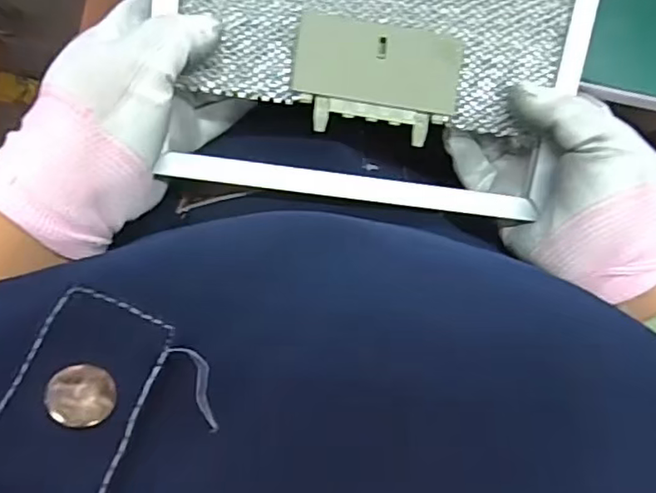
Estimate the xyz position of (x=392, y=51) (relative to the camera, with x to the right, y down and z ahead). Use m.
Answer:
(0.032, -0.098, 0.303)

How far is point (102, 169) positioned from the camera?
0.248 metres

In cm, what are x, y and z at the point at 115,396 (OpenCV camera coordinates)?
(-4.8, 3.4, 13.6)

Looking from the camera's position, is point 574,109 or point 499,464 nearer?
point 499,464

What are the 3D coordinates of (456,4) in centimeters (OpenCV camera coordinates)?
(6.7, -12.7, 31.4)

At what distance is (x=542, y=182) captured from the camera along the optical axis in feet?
1.033

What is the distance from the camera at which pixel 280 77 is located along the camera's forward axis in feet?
0.984

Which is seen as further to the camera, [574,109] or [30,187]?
[574,109]

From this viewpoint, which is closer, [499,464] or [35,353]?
[35,353]

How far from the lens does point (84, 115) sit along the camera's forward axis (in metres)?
0.242

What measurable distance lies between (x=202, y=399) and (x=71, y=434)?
28 millimetres

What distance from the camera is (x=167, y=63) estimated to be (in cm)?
25.4

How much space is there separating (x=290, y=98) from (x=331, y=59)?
0.092 feet

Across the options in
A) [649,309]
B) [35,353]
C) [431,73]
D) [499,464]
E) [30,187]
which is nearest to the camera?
[35,353]

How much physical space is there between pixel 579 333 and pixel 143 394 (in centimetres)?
14.1

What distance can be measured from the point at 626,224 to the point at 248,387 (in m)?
0.207

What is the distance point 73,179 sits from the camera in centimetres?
24.4

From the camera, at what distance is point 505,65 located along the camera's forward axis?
0.318 metres

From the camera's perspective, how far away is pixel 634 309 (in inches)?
11.02

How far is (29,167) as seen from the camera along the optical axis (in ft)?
0.786

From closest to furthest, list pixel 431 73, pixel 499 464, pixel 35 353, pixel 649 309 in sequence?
pixel 35 353 → pixel 499 464 → pixel 649 309 → pixel 431 73

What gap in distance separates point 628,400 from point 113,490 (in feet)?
0.466
